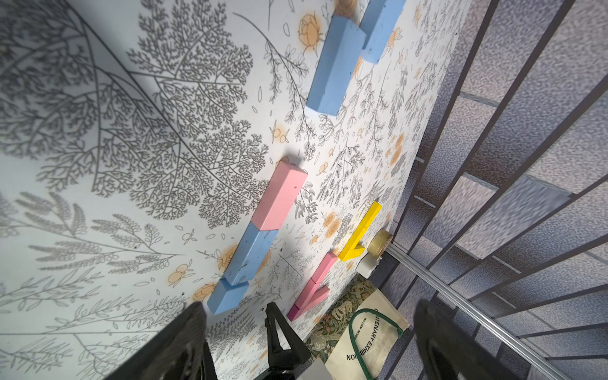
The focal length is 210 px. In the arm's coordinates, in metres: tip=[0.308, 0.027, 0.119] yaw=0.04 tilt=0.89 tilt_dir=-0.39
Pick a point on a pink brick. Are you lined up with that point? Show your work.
Pink brick: pixel (279, 197)
Going straight down, the gripper lands at: (195, 194)
Error right in the image ≈ 0.054 m
Error up in the image ≈ -0.033 m
Image right, in the arm's axes = (cos(yaw), sin(yaw)) = (cos(0.04), sin(0.04)) = (0.999, 0.040)
Image up, in the arm's axes = (-sin(yaw), cos(yaw)) = (-0.040, 0.999)
Move = error right × image right + error up × image up = 0.054 × (0.999, 0.040) + (-0.033) × (-0.040, 0.999) = (0.055, -0.031) m
New position = tip + move = (0.308, 0.027) + (0.055, -0.031) = (0.363, -0.004) m
Distance to move = √(0.055² + (-0.031)²) = 0.063 m
Lined up (within 0.02 m)? 0.063 ≥ 0.02, so no
